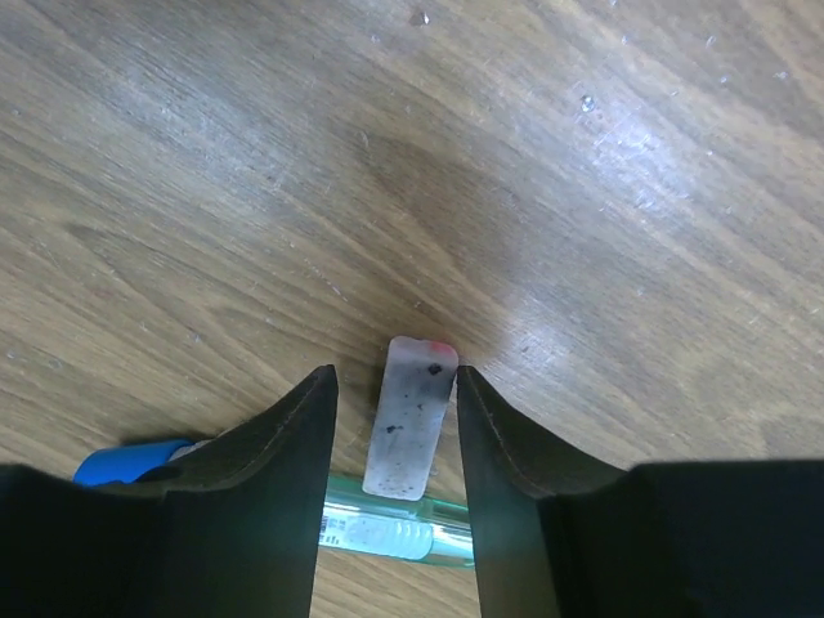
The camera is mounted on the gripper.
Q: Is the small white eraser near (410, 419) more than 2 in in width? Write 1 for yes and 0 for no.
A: 0
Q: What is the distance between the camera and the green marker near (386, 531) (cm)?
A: Roughly 17.0 cm from the viewpoint.
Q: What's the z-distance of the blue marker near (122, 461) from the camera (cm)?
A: Around 15.7 cm.
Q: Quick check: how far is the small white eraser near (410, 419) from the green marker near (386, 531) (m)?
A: It's about 0.046 m.
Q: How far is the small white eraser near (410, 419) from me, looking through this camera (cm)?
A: Somewhere near 15.2 cm.
